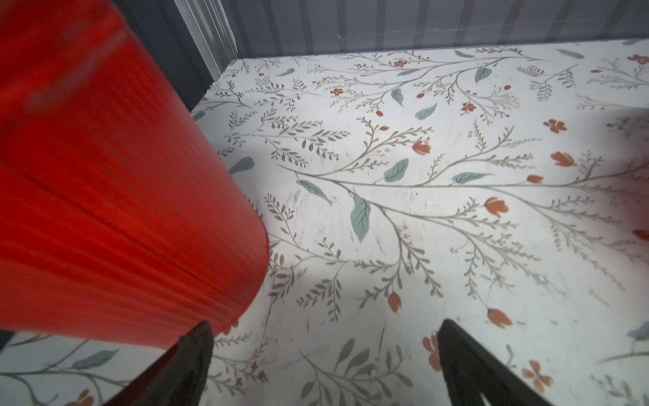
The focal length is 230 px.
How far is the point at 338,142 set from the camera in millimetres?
226

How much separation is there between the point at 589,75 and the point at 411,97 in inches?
6.95

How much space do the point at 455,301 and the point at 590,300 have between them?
7.2cm

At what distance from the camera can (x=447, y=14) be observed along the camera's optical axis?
31.1 centimetres

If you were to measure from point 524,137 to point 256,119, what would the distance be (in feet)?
0.875

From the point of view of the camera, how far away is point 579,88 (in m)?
0.223

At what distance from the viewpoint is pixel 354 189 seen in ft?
0.631

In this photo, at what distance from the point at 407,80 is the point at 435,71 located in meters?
0.036

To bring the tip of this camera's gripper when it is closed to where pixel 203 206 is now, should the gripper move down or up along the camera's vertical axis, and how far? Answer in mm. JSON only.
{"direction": "up", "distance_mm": 49}

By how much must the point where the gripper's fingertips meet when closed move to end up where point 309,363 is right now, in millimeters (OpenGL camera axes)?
(-8, -34, -35)

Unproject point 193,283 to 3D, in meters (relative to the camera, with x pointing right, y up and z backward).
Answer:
(-0.061, -0.035, -0.106)

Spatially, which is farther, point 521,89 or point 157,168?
point 521,89

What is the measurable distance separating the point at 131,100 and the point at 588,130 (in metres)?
0.312

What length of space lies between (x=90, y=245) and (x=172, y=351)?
4.0 cm

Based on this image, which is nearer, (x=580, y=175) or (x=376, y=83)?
(x=580, y=175)

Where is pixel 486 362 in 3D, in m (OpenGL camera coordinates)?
(0.050, -0.046, -0.070)

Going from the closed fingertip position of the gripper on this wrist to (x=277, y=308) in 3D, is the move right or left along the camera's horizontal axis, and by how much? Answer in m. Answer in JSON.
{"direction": "left", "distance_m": 0.030}

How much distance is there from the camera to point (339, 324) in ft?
0.453

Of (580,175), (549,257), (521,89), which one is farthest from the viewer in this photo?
(521,89)

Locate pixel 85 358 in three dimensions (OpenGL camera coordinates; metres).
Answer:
(-0.155, -0.094, -0.147)

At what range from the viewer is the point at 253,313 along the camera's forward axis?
0.148 metres

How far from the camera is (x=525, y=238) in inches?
5.97

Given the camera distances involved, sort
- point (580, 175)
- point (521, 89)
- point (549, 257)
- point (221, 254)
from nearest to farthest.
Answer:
point (221, 254) < point (549, 257) < point (580, 175) < point (521, 89)

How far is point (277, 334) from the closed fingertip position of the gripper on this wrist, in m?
0.059

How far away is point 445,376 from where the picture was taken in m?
0.089

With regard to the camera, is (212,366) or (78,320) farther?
(212,366)

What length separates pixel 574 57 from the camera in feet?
0.822
